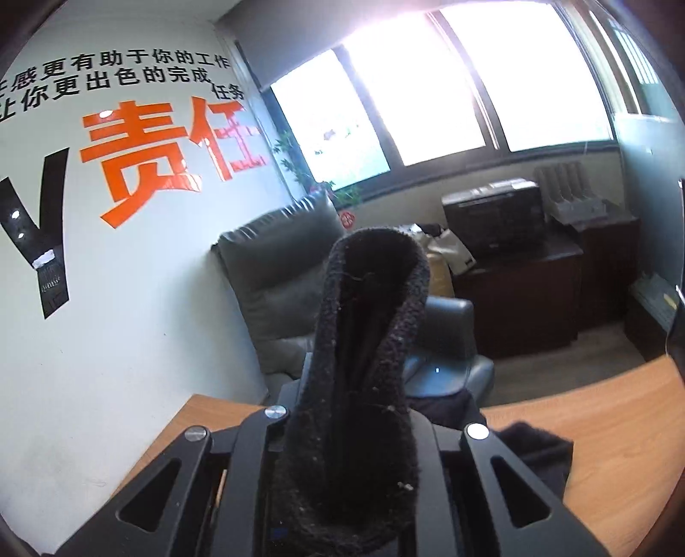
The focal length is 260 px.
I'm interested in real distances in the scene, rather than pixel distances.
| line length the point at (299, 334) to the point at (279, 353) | 0.114 m |
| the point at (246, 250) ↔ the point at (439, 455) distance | 1.046 m |
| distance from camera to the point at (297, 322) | 1.058 m |
